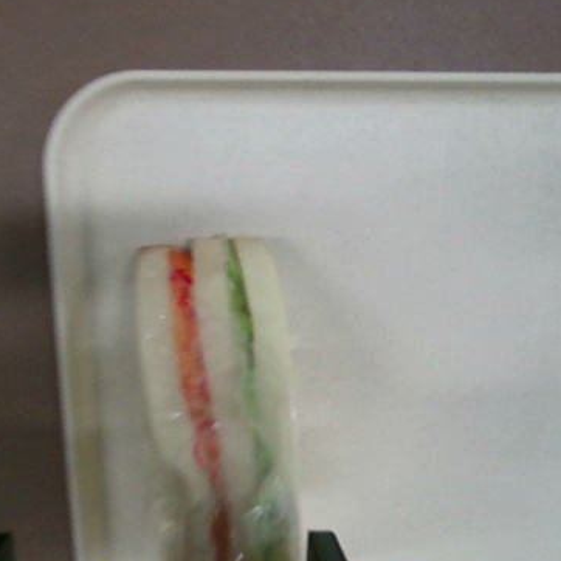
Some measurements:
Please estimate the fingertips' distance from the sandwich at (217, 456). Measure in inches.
About 0.5 in.
